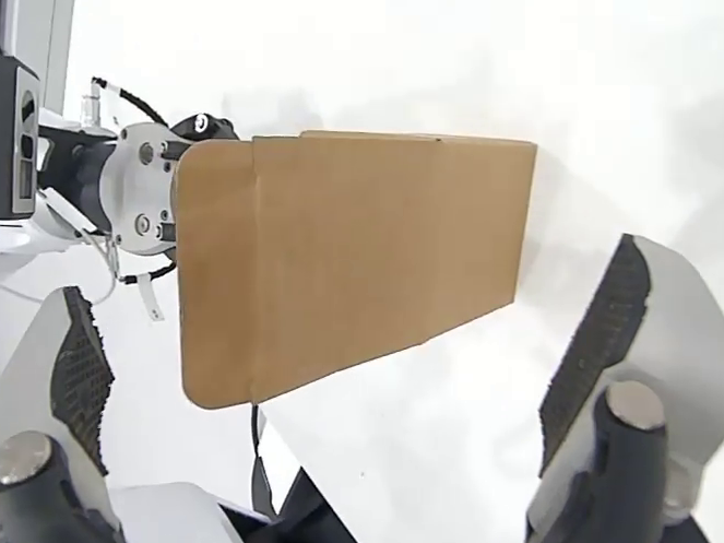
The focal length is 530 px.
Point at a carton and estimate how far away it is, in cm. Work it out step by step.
Location: (353, 258)
Opposite edges: (352, 132), (365, 363)
Apparent size = √((365 - 352)² + (363 - 132)²) = 231 px
True size ≈ 8.1 cm
Distance = focal length × true size / apparent size = 530 × 8.1 / 231 = 18.6 cm
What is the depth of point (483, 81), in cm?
26.4
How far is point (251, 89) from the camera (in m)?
0.399
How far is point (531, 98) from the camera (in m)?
0.248
